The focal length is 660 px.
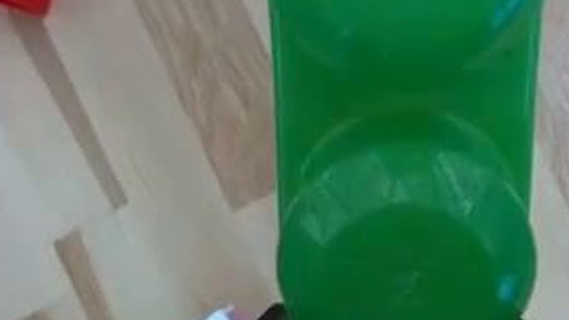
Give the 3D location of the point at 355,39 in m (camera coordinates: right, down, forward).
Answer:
(0.007, -0.011, 0.061)

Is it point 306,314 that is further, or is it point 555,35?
point 555,35

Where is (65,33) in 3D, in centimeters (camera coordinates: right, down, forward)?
(-10.2, -5.9, 32.4)

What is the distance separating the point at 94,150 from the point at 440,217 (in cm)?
27.7

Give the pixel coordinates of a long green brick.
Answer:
(405, 179)

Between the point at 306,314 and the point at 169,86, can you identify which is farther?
the point at 169,86

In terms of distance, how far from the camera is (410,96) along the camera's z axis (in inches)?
2.73

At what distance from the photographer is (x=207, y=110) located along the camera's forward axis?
12.10 inches

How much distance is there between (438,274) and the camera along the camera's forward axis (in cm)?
6.3

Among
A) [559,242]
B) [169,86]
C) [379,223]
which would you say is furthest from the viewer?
[169,86]

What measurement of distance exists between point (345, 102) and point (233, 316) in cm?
24.3

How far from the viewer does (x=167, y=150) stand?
0.31 metres

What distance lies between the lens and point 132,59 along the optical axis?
1.038ft

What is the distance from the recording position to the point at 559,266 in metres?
0.27

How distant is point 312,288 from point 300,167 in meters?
0.02

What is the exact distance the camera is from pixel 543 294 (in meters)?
0.27

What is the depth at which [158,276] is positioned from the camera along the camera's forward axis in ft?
1.01
